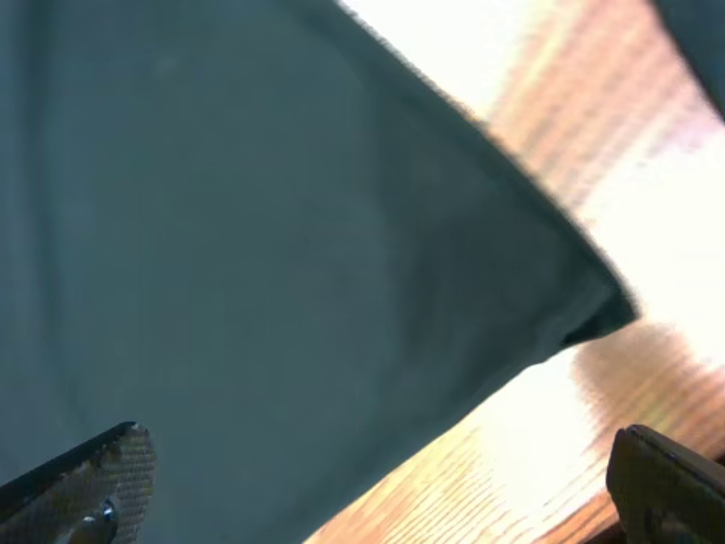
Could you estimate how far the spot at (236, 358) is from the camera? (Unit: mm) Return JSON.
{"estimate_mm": 277}
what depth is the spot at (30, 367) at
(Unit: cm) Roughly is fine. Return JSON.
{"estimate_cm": 31}
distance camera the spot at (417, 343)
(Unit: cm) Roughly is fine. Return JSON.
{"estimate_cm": 25}
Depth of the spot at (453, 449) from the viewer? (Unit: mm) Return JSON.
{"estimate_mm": 274}
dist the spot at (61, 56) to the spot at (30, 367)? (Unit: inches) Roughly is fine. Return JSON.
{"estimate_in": 8}
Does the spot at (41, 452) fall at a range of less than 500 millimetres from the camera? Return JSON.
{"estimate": true}
